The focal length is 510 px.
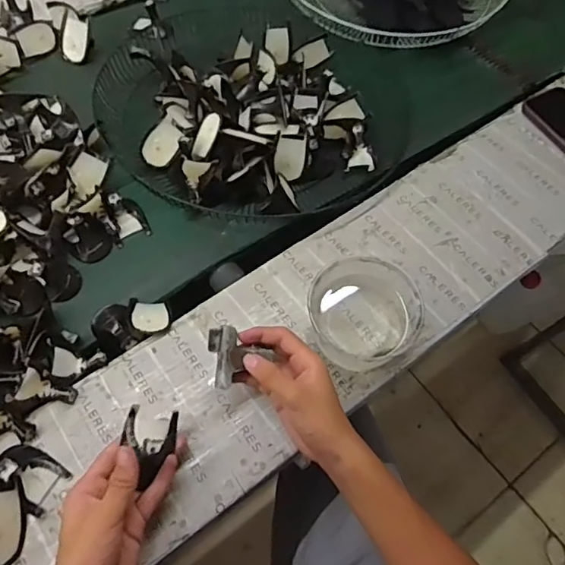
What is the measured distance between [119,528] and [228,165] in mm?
438

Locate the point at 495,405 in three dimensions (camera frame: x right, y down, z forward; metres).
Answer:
(0.579, 0.336, 1.387)

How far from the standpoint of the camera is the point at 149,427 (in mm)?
492

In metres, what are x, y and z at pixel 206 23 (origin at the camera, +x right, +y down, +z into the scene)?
(-0.130, -0.447, 0.879)

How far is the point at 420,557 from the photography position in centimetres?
44.7

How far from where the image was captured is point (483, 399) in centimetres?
139.2

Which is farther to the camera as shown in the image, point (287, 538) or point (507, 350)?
point (507, 350)

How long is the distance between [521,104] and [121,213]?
1.923 ft

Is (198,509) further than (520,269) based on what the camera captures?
No

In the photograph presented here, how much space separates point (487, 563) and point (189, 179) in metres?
1.189

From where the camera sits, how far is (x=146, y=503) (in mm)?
450

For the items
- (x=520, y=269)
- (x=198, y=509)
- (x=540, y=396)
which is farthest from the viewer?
(x=540, y=396)

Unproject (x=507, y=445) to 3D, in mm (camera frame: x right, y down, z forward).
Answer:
(592, 429, 1342)

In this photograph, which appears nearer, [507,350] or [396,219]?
[396,219]

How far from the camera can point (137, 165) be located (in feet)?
2.221

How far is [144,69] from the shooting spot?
779 mm

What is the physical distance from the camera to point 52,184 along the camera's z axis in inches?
25.49

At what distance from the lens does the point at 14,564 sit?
460mm

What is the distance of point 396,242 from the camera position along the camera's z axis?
63.2 cm

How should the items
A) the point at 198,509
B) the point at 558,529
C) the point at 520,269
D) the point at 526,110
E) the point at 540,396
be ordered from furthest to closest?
the point at 540,396, the point at 558,529, the point at 526,110, the point at 520,269, the point at 198,509

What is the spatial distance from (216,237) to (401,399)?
921 mm

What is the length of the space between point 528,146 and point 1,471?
0.741 metres

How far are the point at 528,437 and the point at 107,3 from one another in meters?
1.392
